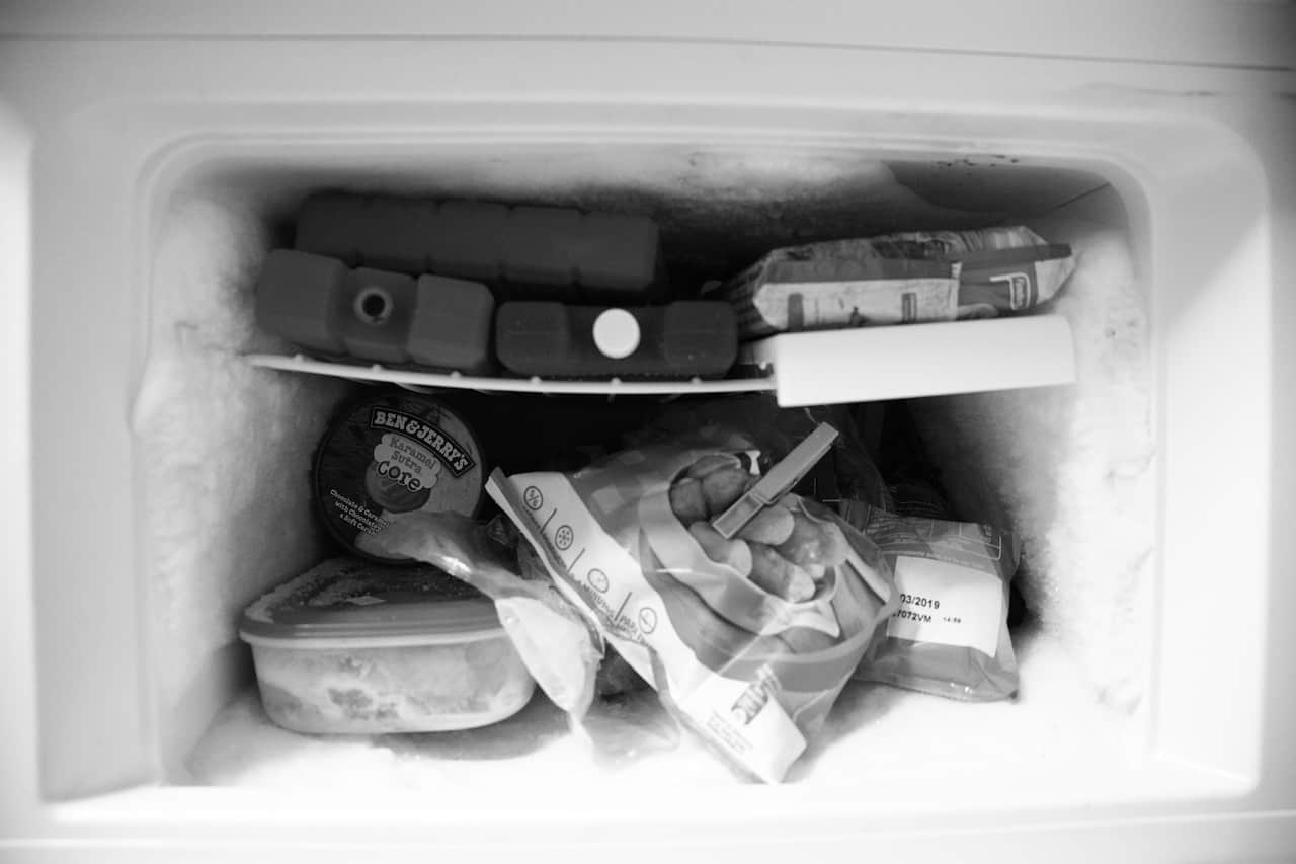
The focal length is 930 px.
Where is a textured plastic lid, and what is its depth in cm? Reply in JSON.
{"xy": [371, 608], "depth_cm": 46.2}
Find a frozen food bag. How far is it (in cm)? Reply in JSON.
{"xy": [709, 586], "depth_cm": 45.9}
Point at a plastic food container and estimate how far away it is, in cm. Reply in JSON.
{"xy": [381, 651], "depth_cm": 45.4}
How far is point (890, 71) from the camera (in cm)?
38.4
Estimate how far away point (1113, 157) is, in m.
0.425
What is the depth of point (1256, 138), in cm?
40.0
